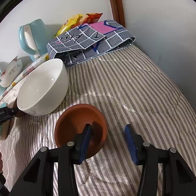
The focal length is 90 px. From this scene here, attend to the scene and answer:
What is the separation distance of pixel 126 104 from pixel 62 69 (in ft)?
0.376

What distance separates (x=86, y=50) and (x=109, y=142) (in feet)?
0.800

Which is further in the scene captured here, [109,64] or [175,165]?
[109,64]

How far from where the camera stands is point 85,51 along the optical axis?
0.243 metres

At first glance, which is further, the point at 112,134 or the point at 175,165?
the point at 112,134

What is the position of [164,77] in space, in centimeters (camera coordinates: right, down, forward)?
(13.4, -4.5, 15.2)

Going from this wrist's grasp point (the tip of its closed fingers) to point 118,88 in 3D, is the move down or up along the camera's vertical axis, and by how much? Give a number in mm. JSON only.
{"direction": "up", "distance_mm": 60}

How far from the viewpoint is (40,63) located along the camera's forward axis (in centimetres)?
31.6

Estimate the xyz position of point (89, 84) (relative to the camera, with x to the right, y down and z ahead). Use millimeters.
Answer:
(-16, -28, 183)

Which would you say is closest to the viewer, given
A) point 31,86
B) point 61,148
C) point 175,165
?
point 175,165

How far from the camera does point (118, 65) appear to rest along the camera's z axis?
0.642 feet

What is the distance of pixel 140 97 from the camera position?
5.51 inches

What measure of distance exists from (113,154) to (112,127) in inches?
1.53

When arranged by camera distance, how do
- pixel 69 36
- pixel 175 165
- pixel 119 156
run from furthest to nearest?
pixel 69 36 → pixel 119 156 → pixel 175 165

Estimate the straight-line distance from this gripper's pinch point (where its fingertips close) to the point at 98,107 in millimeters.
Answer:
38

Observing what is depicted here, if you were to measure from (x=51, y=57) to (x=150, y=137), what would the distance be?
0.881 feet

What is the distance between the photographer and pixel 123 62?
0.656 feet

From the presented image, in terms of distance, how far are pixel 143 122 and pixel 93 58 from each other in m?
0.199

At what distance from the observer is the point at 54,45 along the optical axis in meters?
0.230

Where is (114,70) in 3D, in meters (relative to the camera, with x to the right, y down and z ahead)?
(0.034, -0.060, 0.190)

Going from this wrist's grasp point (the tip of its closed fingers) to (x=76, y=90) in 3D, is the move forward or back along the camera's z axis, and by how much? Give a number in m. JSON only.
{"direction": "forward", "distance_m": 0.057}

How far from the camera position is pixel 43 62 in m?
0.320

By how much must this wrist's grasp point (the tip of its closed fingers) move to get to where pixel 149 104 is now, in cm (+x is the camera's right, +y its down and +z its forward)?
(6.6, -3.3, 0.3)

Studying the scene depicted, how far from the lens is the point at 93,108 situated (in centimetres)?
11.3

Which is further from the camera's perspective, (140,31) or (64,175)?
(140,31)

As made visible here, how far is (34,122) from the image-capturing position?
0.543ft
